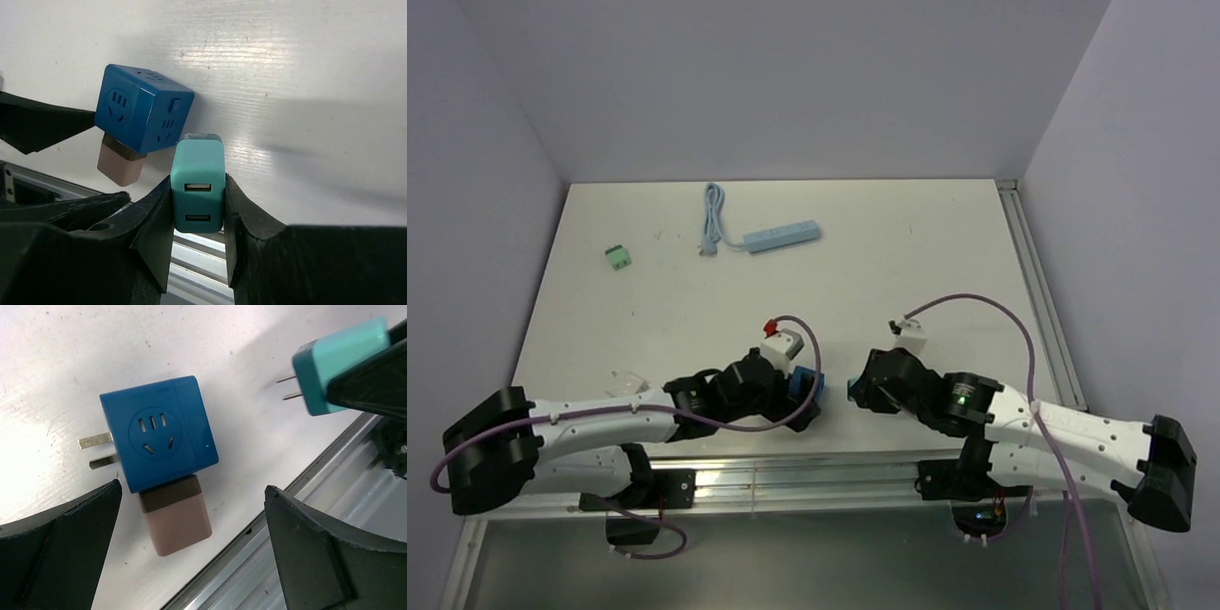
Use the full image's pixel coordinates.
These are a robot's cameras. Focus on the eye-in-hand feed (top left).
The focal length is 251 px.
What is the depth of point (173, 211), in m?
0.092
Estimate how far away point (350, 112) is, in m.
0.185
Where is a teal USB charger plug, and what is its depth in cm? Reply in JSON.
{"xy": [197, 181], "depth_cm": 11.5}
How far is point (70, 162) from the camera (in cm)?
35.3
